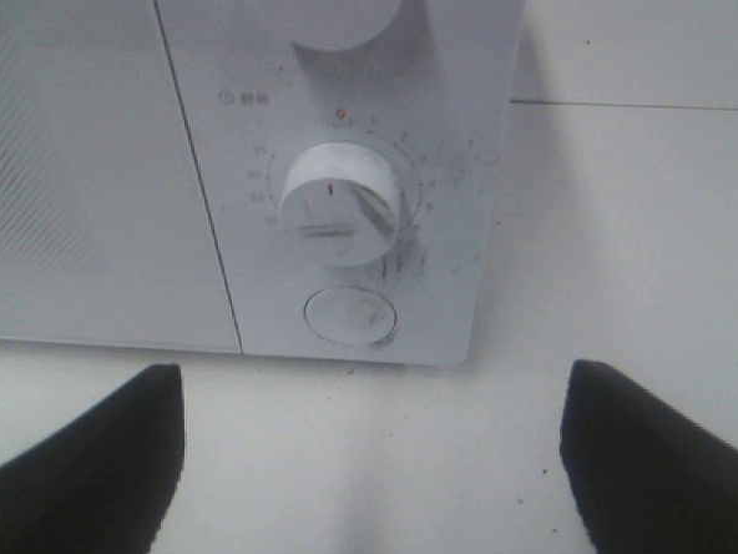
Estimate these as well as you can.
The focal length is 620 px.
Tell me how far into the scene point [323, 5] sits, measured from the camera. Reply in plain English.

13.9 centimeters or so.

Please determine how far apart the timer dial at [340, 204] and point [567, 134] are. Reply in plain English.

It comes to 29.0 centimeters.

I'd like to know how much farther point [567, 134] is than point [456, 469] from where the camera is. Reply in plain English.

Looks like 17.3 centimeters.

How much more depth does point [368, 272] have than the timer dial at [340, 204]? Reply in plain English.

4.3 centimeters.

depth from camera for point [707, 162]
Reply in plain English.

It's roughly 39.8 centimeters from the lens.

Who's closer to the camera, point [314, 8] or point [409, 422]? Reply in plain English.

The closer one is point [314, 8].

